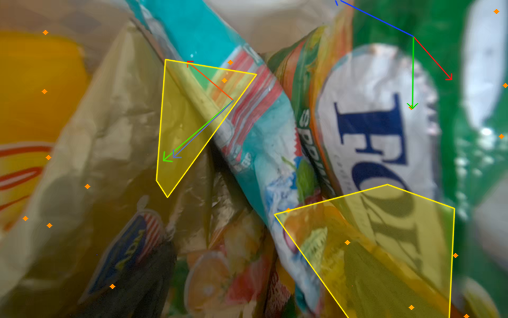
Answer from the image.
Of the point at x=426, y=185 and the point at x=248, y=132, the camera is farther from the point at x=248, y=132.
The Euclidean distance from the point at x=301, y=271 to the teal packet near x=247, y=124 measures 6 centimetres.
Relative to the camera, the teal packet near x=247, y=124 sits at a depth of 7 centimetres.
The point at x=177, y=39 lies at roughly 7 centimetres from the camera.
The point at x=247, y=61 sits 7 centimetres from the camera.
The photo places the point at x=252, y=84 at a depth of 7 centimetres.
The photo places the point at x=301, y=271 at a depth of 7 centimetres.
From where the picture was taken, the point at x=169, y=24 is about 6 centimetres away.
